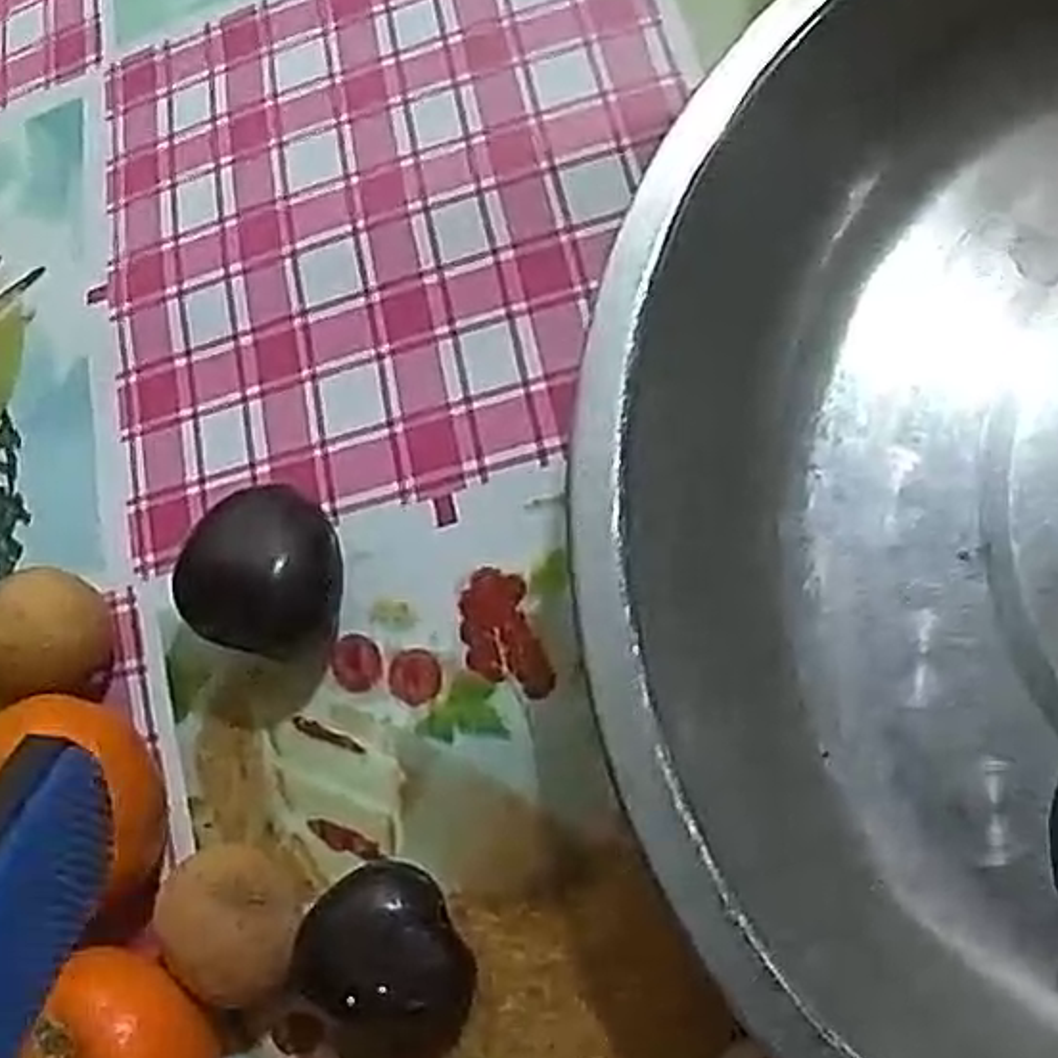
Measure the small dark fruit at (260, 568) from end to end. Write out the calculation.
Actual span ≈ 2.8 cm
Edge pixels: (240, 650), (281, 485)
Span in pixels = √((281 − 240)² + (650 − 485)²) = 170 px
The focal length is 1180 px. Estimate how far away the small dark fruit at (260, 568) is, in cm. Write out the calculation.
Distance = focal length × actual span / span in pixels = 1180 × 2.8 / 170 = 19.4 cm
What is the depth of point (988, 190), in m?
0.200
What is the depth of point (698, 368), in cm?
17.7
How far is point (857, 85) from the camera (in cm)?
19.0
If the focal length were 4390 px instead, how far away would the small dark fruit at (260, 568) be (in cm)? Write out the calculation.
Distance = focal length × actual span / span in pixels = 4390 × 2.8 / 170 = 72.3 cm
